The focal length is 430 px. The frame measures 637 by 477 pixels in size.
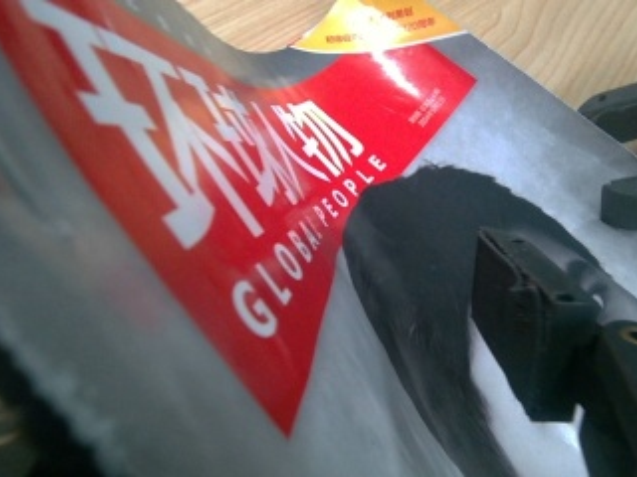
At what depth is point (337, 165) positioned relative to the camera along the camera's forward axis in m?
0.15

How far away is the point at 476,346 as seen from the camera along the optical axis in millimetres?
103

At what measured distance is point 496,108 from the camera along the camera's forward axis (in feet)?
0.57

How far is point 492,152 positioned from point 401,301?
9.1 centimetres

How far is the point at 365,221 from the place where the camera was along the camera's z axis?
0.12m

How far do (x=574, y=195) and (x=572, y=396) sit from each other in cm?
11.5

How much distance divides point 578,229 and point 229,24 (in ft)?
0.52

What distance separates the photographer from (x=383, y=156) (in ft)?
0.50

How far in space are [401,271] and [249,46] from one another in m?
0.11

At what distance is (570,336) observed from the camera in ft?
0.22

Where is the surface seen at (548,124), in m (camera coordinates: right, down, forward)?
(0.095, -0.047, 0.171)

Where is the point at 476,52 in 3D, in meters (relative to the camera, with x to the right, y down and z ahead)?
(0.069, -0.080, 0.181)

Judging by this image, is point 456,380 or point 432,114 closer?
point 456,380

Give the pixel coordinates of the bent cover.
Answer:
(221,199)

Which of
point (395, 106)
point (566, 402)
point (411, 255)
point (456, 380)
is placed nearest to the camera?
point (566, 402)

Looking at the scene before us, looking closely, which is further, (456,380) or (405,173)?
(405,173)

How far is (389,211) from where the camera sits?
0.13 meters

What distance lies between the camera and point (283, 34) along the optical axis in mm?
178
